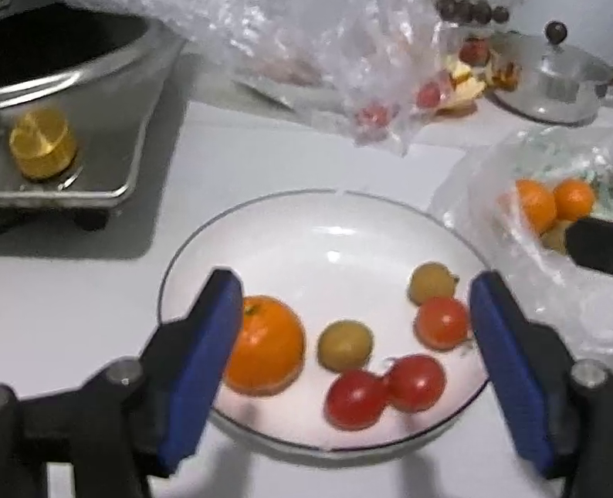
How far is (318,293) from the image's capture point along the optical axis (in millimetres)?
274

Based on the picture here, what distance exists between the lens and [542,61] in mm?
451

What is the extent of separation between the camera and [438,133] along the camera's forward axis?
443 mm

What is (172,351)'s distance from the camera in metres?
0.092

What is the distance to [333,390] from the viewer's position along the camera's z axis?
0.653ft

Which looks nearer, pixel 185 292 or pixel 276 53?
pixel 185 292

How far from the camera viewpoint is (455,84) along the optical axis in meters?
0.487

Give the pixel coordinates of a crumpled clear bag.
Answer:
[325, 11]

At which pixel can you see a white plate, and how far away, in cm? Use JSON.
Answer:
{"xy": [325, 221], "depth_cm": 29.9}

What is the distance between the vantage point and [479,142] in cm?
43.1

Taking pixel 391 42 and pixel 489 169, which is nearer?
pixel 489 169

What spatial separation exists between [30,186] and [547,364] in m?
0.264

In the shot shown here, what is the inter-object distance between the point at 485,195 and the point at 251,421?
19.2 centimetres

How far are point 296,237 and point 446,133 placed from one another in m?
0.233

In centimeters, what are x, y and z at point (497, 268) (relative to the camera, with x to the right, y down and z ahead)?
(11.1, 1.4, 26.3)

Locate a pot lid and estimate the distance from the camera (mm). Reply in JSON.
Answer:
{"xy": [563, 73], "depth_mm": 468}

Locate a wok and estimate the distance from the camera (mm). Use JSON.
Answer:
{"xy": [27, 53], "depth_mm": 311}

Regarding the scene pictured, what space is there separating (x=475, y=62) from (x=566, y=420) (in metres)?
0.578

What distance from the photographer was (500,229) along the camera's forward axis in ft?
0.858

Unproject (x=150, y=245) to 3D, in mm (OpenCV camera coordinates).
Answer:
(-104, 1, 304)

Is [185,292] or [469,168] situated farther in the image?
[469,168]
